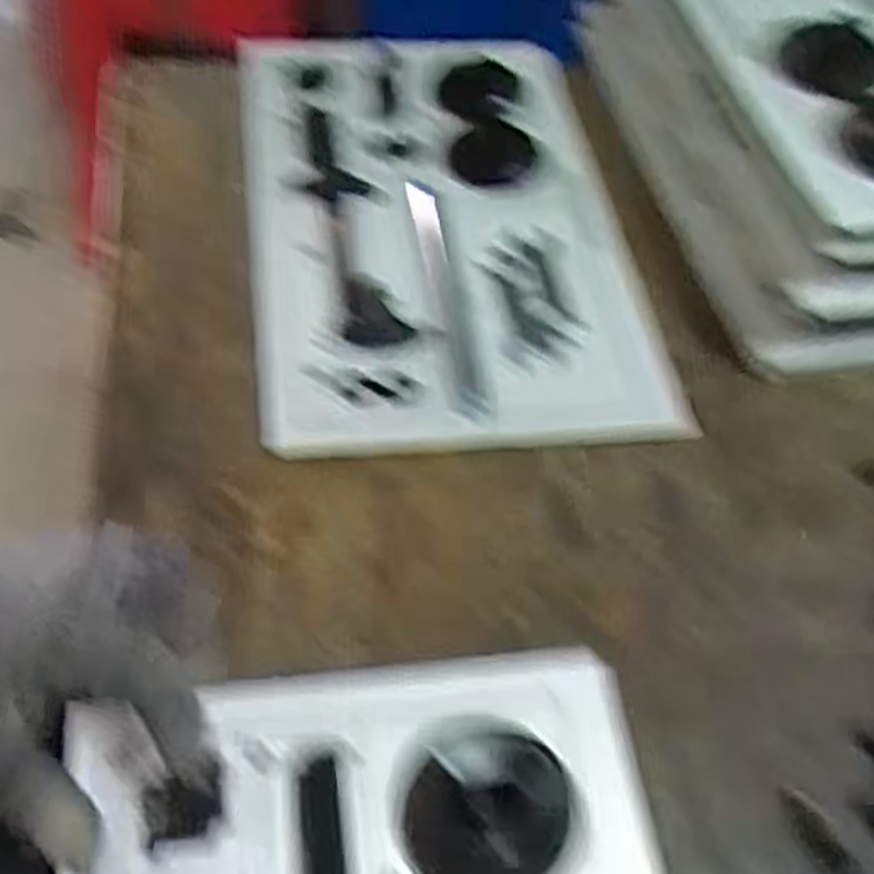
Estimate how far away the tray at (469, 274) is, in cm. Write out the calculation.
Edge pixels: (258, 406), (691, 406)
True span ~ 27.7 cm
Span in the image = 691 - 258 = 433 px
Focal length ~ 930 px
Depth = focal length * true span / span in the image = 930 * 27.7 / 433 = 59.5 cm
